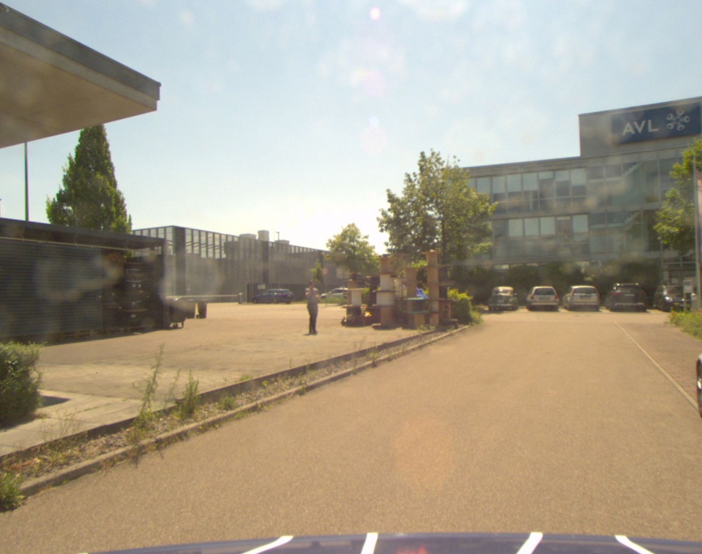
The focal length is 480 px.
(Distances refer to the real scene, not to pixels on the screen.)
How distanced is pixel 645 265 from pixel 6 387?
1380 inches

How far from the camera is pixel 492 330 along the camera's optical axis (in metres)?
18.2

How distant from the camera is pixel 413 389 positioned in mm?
8230

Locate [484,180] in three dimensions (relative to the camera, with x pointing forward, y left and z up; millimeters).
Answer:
(39303, -11086, 7811)

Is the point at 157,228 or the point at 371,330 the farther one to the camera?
the point at 157,228

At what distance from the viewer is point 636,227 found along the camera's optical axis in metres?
36.5

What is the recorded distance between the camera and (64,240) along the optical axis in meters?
16.1

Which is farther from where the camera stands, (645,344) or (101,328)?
(101,328)

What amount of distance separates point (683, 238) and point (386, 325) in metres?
20.0

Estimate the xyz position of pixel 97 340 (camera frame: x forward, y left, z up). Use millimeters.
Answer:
(16601, 8432, -2157)

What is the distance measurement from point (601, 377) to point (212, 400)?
685 centimetres

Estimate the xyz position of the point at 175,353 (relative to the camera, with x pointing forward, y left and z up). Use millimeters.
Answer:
(12459, 4395, -1960)

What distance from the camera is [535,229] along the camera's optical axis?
3789cm

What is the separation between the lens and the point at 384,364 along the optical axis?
1090cm

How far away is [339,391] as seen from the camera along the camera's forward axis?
8214 millimetres

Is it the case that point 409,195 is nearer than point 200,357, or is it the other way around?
point 200,357

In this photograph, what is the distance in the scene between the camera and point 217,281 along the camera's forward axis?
62584mm

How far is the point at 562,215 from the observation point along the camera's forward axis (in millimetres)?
36896

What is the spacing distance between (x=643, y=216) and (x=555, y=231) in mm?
6086

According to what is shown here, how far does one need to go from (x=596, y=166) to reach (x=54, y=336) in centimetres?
3640

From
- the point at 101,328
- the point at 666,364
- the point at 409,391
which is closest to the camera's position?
the point at 409,391

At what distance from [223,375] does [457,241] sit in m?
27.5

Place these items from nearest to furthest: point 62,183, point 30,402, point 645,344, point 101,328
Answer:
point 30,402, point 645,344, point 101,328, point 62,183
